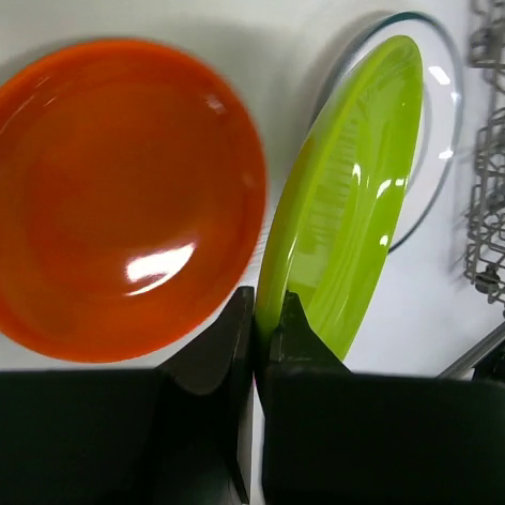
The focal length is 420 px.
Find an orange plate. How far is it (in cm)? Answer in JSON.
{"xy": [105, 200], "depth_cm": 20.3}
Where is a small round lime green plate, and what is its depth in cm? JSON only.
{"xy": [333, 226], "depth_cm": 19.7}
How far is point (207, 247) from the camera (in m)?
0.247
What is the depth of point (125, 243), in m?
0.216
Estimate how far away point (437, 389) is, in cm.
3.3
